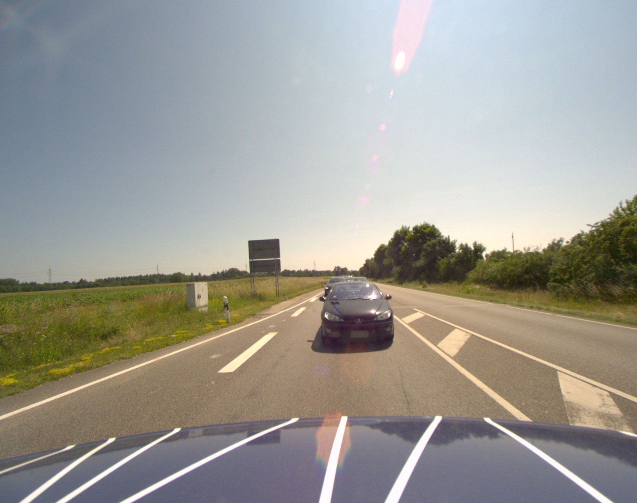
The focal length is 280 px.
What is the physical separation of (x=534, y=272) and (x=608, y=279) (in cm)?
525

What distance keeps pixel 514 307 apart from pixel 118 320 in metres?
16.4

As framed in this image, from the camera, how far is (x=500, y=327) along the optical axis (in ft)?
25.0

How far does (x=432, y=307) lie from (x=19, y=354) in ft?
44.7

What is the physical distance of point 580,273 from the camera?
1254 cm

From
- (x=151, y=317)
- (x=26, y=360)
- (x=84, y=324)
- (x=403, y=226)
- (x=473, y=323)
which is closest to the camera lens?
(x=26, y=360)

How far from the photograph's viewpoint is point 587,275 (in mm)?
12851

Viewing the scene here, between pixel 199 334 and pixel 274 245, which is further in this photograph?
pixel 274 245

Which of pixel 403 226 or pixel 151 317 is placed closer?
pixel 151 317

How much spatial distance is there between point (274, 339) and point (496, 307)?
409 inches

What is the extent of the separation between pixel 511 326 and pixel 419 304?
662cm

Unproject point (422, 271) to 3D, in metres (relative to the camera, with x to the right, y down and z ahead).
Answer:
(16.46, 3.17, 42.25)

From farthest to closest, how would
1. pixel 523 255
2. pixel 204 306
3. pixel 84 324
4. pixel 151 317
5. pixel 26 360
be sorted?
pixel 523 255 > pixel 204 306 > pixel 151 317 > pixel 84 324 > pixel 26 360

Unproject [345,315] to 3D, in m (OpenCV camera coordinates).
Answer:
(0.62, 1.38, 5.88)

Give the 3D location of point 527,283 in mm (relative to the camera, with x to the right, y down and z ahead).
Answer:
(14621, 2219, 17967)

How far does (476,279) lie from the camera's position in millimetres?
24537

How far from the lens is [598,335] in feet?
20.0

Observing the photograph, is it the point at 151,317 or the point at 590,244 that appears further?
the point at 590,244

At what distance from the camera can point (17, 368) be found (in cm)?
633

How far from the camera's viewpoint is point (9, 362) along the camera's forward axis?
20.8 feet

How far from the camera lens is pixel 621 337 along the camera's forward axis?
591 centimetres

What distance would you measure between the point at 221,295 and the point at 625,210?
1163 inches

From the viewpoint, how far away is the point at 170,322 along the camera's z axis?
1105cm
